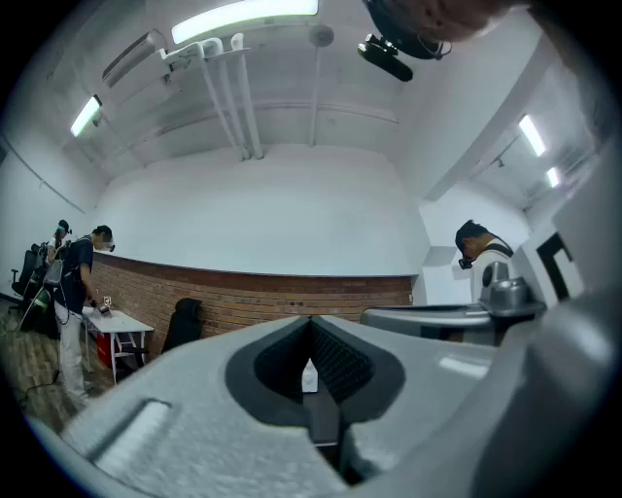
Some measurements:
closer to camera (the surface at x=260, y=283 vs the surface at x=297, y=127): the surface at x=260, y=283
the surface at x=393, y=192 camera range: 1.51 m
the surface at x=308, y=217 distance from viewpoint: 1.32 m
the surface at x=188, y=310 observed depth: 0.95 m
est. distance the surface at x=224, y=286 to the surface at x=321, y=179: 1.45 m
